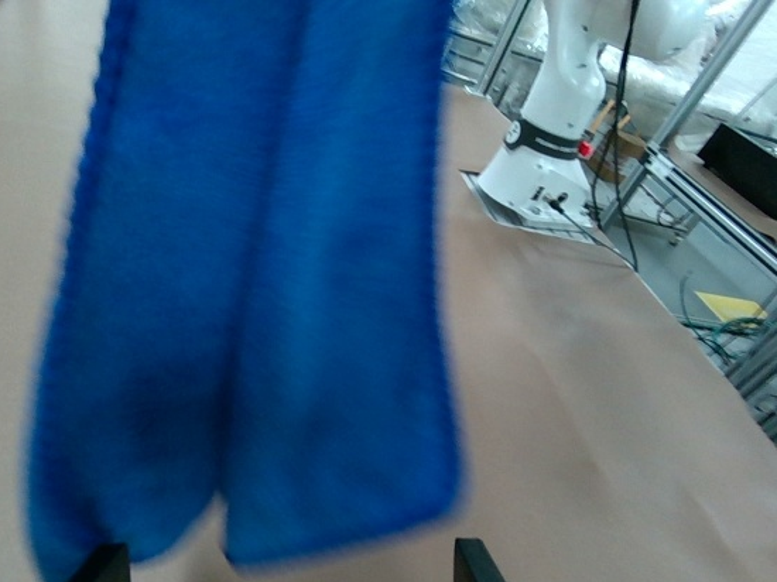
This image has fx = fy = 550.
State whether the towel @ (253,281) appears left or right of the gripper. left
